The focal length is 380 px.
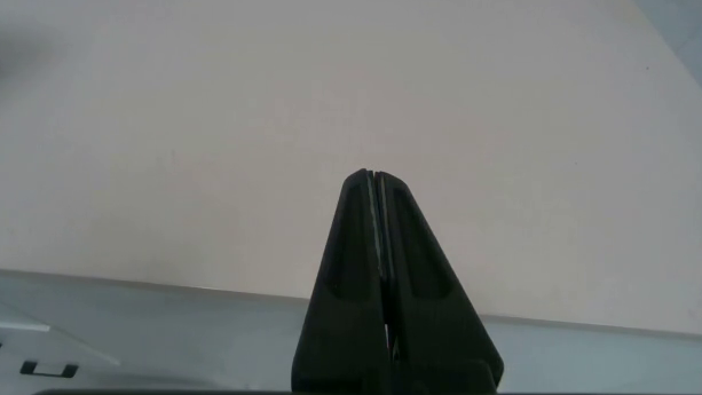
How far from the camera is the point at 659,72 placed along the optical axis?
0.51 meters

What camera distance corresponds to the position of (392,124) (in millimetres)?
419

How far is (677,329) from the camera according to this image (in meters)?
0.32

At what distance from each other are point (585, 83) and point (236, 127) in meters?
0.44

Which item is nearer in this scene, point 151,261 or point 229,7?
point 151,261

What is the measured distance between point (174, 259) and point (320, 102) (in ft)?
0.75

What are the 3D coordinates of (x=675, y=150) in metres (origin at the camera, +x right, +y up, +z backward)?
(0.368, 0.053, -0.426)

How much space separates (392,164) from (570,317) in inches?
8.22

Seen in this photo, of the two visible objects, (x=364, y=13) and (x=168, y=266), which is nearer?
(x=168, y=266)

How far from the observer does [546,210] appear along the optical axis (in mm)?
370

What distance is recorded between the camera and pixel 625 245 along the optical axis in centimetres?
35.7

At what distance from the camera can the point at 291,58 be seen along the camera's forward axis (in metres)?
0.47

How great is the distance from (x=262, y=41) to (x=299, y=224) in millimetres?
276

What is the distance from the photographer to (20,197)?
1.109ft

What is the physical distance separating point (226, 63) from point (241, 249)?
0.824 feet

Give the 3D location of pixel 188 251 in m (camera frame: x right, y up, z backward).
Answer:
(-0.141, -0.047, -0.323)

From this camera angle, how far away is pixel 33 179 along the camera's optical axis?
0.35 meters

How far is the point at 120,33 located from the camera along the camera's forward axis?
472 millimetres

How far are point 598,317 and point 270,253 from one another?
28.4cm

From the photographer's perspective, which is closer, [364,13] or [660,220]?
[660,220]

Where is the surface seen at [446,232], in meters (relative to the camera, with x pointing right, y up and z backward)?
(0.088, -0.033, -0.349)
